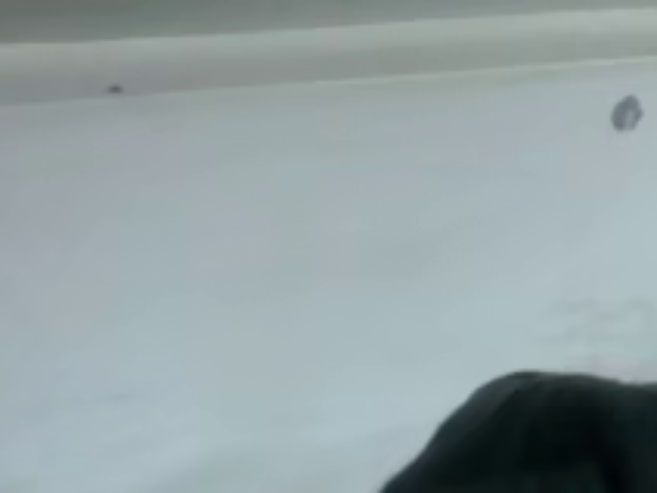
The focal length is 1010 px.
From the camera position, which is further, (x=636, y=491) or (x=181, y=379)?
(x=181, y=379)

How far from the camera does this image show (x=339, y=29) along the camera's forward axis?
0.441 meters

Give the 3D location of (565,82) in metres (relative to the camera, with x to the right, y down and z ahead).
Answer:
(0.112, -0.077, 0.473)

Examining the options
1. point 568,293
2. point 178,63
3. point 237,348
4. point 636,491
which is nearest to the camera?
point 636,491

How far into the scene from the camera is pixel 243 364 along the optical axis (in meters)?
0.525

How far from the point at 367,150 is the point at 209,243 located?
83 millimetres

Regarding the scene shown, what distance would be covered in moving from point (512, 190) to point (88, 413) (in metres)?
0.236

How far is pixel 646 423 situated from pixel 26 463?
46.1 centimetres

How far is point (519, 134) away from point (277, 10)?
0.413 feet

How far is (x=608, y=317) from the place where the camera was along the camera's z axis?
0.582 metres

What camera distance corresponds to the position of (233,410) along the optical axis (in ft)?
1.782

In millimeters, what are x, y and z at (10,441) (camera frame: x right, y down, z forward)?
(-151, 96, 516)

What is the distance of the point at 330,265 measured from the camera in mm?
502

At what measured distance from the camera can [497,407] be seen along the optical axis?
0.115 m

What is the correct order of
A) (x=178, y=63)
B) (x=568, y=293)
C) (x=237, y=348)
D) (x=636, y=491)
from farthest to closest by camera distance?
(x=568, y=293) > (x=237, y=348) > (x=178, y=63) > (x=636, y=491)

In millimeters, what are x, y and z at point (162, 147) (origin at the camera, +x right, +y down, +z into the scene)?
(-65, -39, 441)

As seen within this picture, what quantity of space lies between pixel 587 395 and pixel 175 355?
1.342ft

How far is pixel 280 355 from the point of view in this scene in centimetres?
52.7

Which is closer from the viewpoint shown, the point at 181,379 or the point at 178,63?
the point at 178,63

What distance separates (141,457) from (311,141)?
20.1cm

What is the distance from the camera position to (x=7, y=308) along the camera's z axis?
0.469 m

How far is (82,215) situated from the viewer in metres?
0.451
